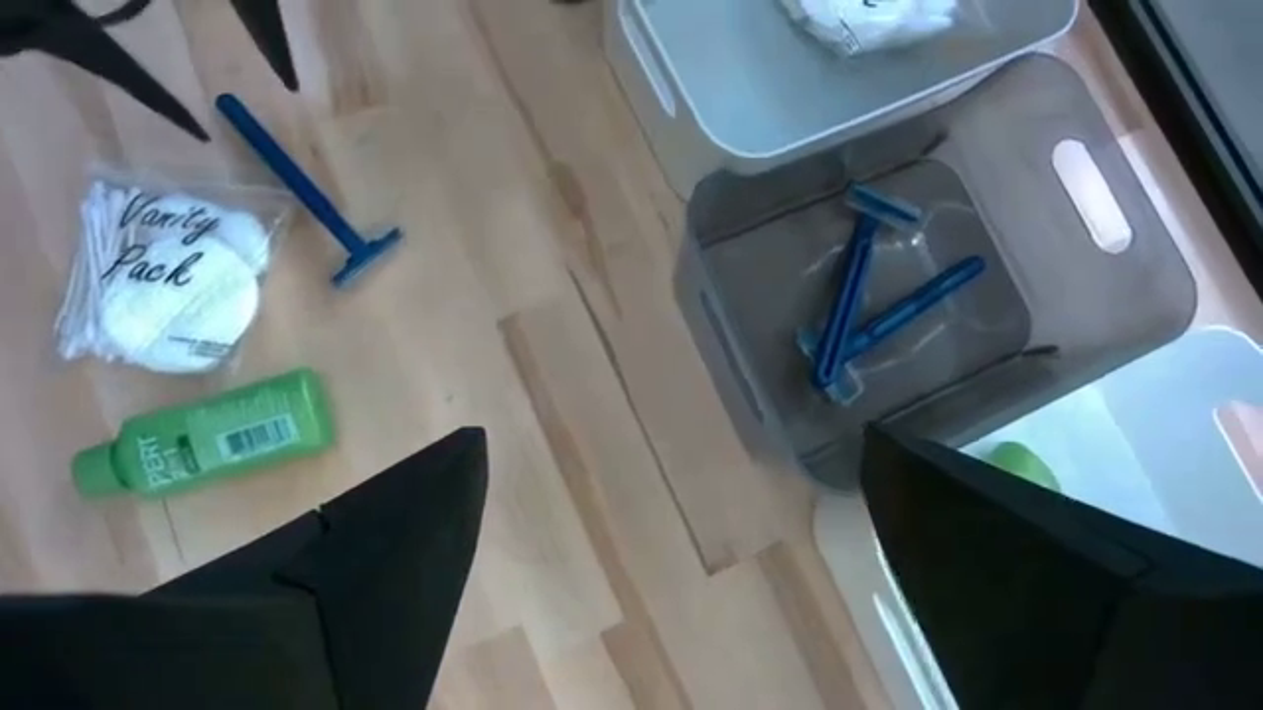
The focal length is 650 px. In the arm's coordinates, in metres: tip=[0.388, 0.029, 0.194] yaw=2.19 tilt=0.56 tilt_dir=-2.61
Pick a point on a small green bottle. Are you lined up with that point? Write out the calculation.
Small green bottle: pixel (190, 444)
Going straight down, the gripper lands at: (627, 475)
Gap right in the image ~ -0.183 m
Gap up in the image ~ 0.010 m
Image right, in the arm's axes = (cos(yaw), sin(yaw)) = (cos(2.19), sin(2.19)) = (-0.580, 0.814)
Image up, in the arm's axes = (-sin(yaw), cos(yaw)) = (-0.814, -0.580)
Move = gap right * image right + gap up * image up = -0.183 * (-0.580, 0.814) + 0.010 * (-0.814, -0.580) = (0.098, -0.155) m
Goal = tip + move = (0.388, 0.029) + (0.098, -0.155) = (0.486, -0.126) m
Distance to move = sqrt(0.098**2 + (-0.155)**2) = 0.183 m
Lined up (within 0.02 m)? 0.183 >= 0.02, so no
